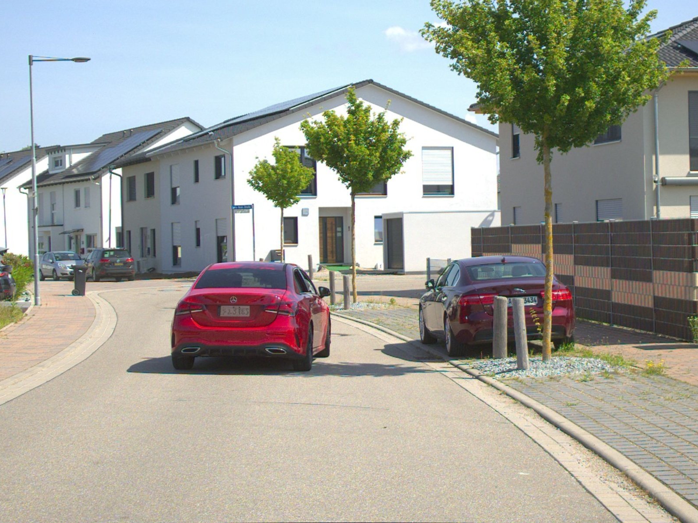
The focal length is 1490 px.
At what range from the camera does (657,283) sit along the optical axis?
24.5 metres

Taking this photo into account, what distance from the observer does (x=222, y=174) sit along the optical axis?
67.7 meters

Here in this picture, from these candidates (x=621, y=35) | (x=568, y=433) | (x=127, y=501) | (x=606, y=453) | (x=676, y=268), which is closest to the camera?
(x=127, y=501)

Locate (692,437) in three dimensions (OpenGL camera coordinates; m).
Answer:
(2.78, -1.41, -12.10)

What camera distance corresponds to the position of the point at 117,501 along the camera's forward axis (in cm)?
907

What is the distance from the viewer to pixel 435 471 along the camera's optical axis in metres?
10.5

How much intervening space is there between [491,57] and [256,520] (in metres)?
10.7

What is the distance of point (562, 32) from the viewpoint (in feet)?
58.8

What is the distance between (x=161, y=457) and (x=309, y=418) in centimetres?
296

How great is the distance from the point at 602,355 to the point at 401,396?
521 cm

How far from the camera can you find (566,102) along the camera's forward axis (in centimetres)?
1827

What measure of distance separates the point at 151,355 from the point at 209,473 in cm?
1204

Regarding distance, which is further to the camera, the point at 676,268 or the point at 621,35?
the point at 676,268

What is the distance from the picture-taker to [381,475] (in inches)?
406

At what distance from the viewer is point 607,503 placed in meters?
9.38

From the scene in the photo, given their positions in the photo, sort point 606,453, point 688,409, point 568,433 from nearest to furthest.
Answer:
point 606,453
point 568,433
point 688,409

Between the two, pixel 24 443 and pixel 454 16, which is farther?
pixel 454 16

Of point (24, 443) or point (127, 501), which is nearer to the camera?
point (127, 501)

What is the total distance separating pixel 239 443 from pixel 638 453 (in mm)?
3117

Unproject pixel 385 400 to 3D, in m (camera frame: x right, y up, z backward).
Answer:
(0.38, -1.45, -15.78)

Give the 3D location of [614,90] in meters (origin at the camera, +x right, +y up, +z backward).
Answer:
(3.26, 2.08, -18.37)

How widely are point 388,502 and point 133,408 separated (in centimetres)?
586

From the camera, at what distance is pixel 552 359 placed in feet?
67.7
